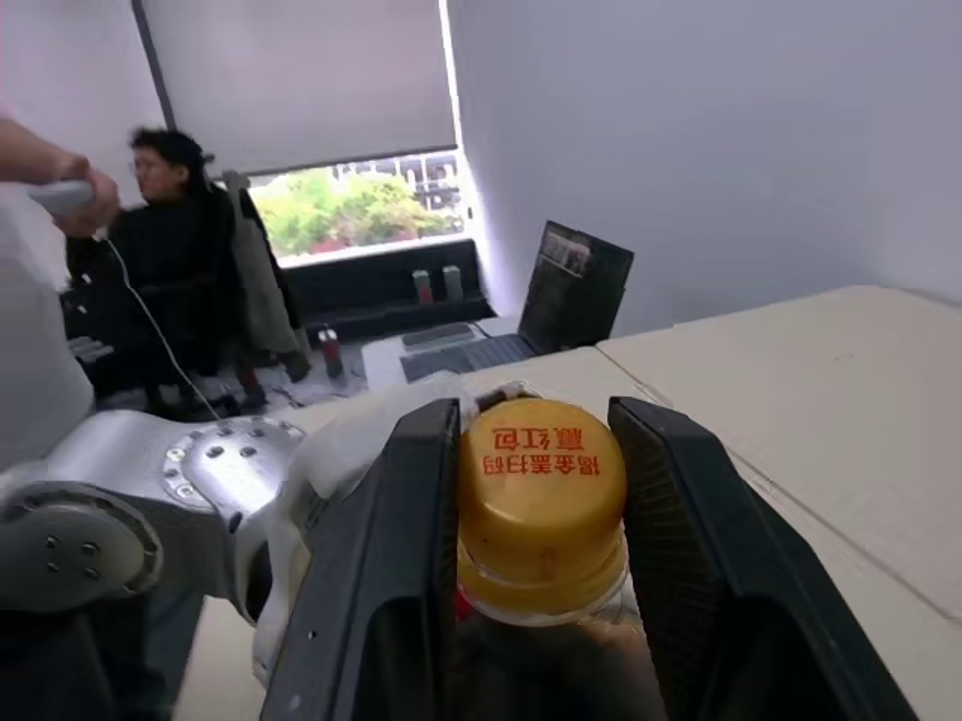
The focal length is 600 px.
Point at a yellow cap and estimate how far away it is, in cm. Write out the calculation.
Position in the image: (541, 478)
Edge pixels: (543, 398), (543, 625)
Apparent size = 625 - 398 = 227 px
Actual size ≈ 3.4 cm
Distance from the camera = focal length × actual size / apparent size = 600 × 3.4 / 227 = 9.0 cm
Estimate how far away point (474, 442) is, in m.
0.09
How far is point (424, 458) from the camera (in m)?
0.08
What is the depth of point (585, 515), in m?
0.08
